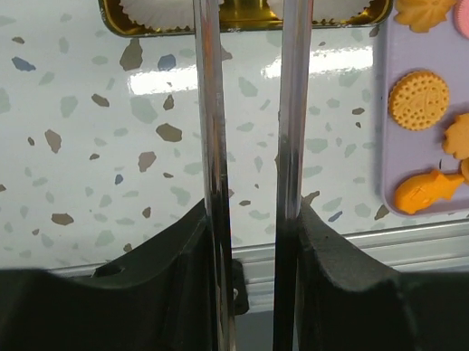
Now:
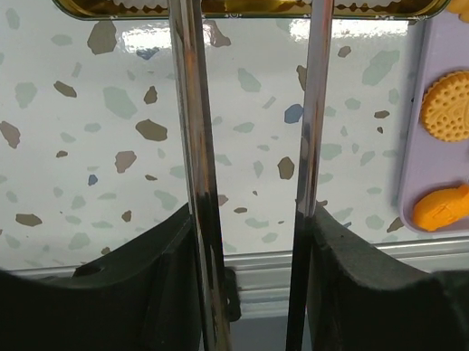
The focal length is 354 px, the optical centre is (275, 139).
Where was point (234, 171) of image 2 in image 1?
[238, 166]
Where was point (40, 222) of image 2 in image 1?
[72, 220]
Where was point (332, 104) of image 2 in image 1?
[316, 104]
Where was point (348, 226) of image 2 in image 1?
[338, 217]
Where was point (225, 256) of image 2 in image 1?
[233, 249]
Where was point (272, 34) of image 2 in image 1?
[264, 48]
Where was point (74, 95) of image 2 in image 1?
[107, 105]
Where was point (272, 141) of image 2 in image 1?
[269, 138]
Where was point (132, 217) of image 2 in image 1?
[151, 213]
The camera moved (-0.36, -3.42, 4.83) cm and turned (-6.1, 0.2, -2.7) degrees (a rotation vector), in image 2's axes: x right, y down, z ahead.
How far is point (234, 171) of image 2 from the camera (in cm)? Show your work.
Match in image 1: (238, 166)
Lens distortion: small
With the camera's turn undone = (238, 166) rotated by (6.1, -0.2, 2.7) degrees = (236, 126)
Shift in y = 126 - 171 = -45 px
Pixels from centre = 126 - 139 = -13 px
Depth = (focal length * move down - pixels from centre * move ahead) / shift = (354 * (-3.42) - (-13) * 4.83) / (-45) = (-1210.68 - (-62.79)) / (-45) = -1147.89 / (-45) = 25.5 cm
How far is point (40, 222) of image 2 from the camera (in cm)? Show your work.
Match in image 1: (72, 220)
Lens distortion: small
With the camera's turn undone = (72, 220) rotated by (6.1, -0.2, 2.7) degrees = (71, 172)
Shift in y = 172 - 222 = -50 px
Pixels from centre = 172 - 139 = 33 px
Depth = (focal length * move down - pixels from centre * move ahead) / shift = (354 * (-3.42) - 33 * 4.83) / (-50) = (-1210.68 - 159.39) / (-50) = -1370.07 / (-50) = 27.4 cm
